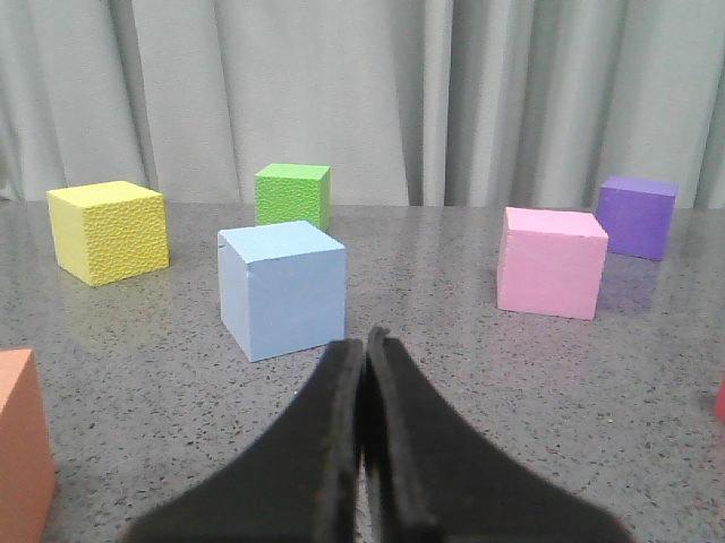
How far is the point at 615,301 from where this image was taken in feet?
1.34

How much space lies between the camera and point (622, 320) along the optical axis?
1.240 ft

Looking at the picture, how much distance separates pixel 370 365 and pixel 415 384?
0.02 m

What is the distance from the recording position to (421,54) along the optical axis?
61.9 centimetres

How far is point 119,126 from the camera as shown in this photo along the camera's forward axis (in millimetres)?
603

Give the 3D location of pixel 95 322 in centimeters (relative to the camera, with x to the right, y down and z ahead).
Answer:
(-16.7, 4.8, 35.0)

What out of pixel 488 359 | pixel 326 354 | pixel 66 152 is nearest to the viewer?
pixel 326 354

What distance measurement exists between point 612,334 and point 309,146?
38.9 centimetres

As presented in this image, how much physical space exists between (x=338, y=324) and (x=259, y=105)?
364 millimetres

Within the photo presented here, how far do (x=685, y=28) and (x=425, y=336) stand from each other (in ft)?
1.71

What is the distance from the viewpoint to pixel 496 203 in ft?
2.24

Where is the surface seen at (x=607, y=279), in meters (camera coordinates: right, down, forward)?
(0.195, 0.027, 0.447)

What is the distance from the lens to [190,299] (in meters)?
0.39

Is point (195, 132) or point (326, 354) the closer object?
point (326, 354)

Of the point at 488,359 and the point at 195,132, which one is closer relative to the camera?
the point at 488,359

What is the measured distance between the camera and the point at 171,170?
618mm

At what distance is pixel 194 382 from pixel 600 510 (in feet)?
0.85

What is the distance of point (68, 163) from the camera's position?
604mm

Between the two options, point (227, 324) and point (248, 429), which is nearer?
point (248, 429)

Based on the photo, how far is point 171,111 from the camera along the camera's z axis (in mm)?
596

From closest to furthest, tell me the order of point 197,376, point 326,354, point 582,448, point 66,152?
point 326,354, point 582,448, point 197,376, point 66,152

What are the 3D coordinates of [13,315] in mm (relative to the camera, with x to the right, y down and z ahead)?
(-223, 44, 356)

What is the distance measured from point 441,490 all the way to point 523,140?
2.172ft
